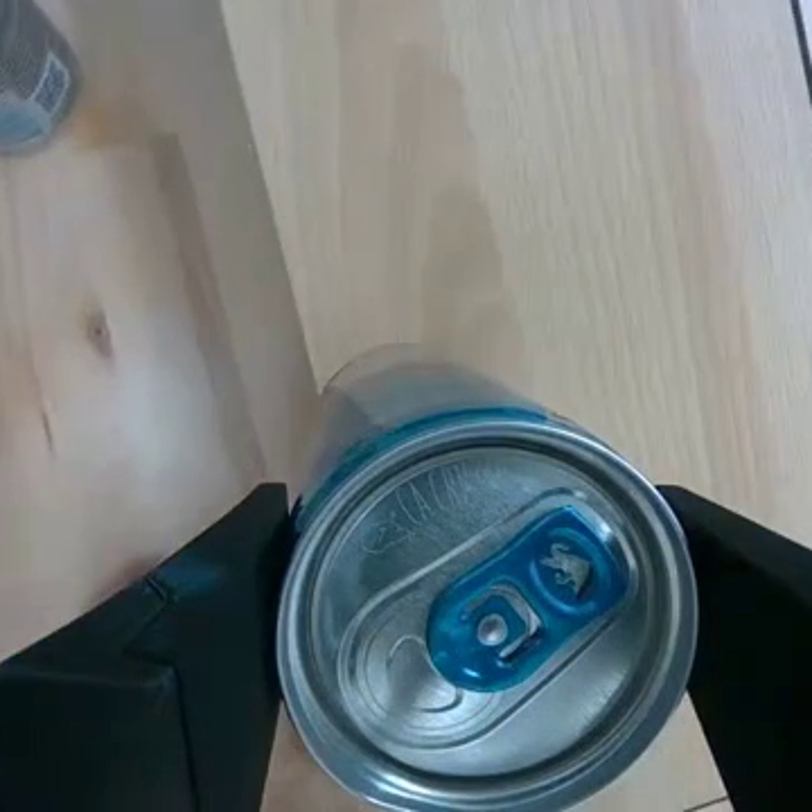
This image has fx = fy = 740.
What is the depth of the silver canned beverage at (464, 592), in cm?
9.2
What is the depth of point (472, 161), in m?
0.249
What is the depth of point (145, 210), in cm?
27.9
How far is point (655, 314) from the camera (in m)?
0.259
